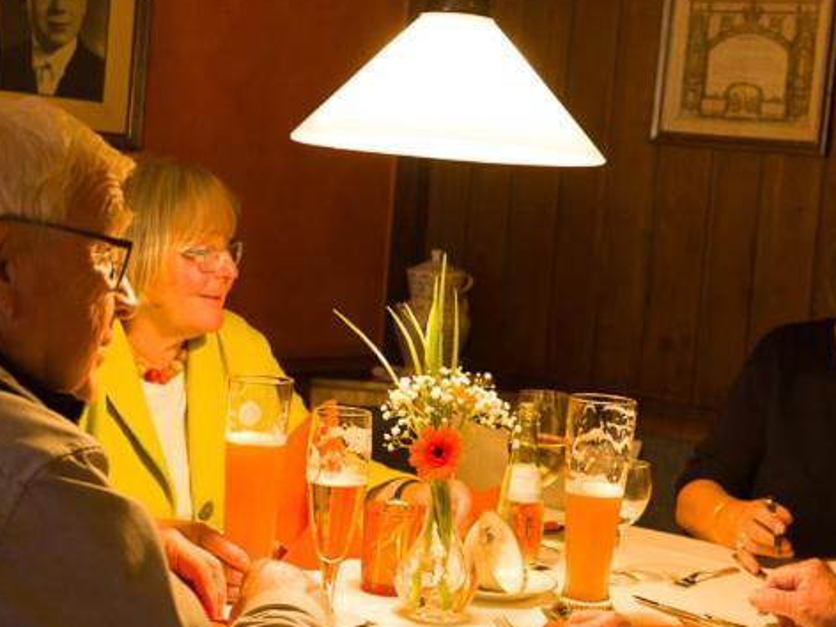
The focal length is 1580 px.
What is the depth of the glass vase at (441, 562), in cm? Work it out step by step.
Opposite edges: (436, 480), (435, 625)
True span: about 16.2 cm
Span in the image = sqrt((436 - 435)^2 + (625 - 480)^2) = 145 px
Depth = focal length * true span / span in the image = 1580 * 16.2 / 145 = 176.5 cm
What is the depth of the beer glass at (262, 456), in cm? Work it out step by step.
Opposite edges: (261, 375), (252, 560)
True span: about 21.7 cm
Span in the image = sqrt((261 - 252)^2 + (560 - 375)^2) = 185 px
Depth = focal length * true span / span in the image = 1580 * 21.7 / 185 = 185.3 cm
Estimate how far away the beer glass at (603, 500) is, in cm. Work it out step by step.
Opposite edges: (604, 394), (585, 606)
True span: about 25.2 cm
Span in the image = sqrt((604 - 585)^2 + (606 - 394)^2) = 213 px
Depth = focal length * true span / span in the image = 1580 * 25.2 / 213 = 186.9 cm
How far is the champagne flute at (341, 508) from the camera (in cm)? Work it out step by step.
Opposite edges: (345, 406), (330, 612)
True span: about 22.8 cm
Span in the image = sqrt((345 - 330)^2 + (612 - 406)^2) = 207 px
Depth = focal length * true span / span in the image = 1580 * 22.8 / 207 = 174.0 cm
